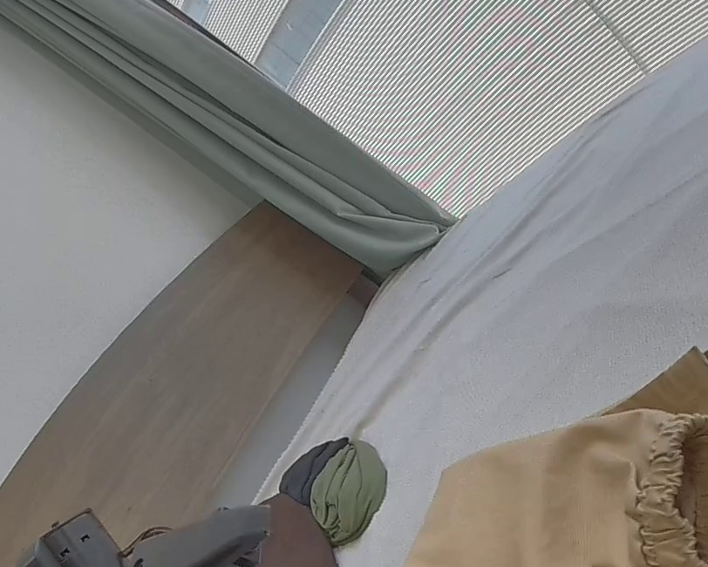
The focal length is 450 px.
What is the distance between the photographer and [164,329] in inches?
44.46

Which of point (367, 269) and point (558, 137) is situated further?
point (367, 269)

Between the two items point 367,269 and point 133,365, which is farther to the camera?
point 367,269

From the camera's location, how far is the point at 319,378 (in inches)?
48.89

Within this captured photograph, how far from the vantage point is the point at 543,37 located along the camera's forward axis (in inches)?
41.99

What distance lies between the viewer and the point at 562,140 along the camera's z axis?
3.257ft

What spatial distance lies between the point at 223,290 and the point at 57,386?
48.3 cm

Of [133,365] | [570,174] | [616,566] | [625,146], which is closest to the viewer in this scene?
[616,566]

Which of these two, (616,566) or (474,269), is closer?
(616,566)

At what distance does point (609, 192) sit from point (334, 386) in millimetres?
698

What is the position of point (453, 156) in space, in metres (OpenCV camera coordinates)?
(0.268, -0.368, 1.304)

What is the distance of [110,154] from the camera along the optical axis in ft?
4.589

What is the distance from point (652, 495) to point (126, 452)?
3.395 ft

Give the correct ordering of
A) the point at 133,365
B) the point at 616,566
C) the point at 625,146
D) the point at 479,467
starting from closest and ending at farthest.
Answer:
1. the point at 616,566
2. the point at 479,467
3. the point at 625,146
4. the point at 133,365

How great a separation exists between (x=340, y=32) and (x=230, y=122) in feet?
1.275

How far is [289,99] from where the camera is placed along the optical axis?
1295 millimetres

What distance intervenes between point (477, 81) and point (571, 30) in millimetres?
272

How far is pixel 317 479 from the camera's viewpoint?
0.538 meters

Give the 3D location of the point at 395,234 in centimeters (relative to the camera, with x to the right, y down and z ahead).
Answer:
(11.6, -14.3, 134.7)

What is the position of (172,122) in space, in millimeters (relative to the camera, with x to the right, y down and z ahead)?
(-547, -494, 1394)

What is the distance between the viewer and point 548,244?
558mm

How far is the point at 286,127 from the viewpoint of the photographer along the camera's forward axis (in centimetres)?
133.0

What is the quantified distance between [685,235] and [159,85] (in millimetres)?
1449
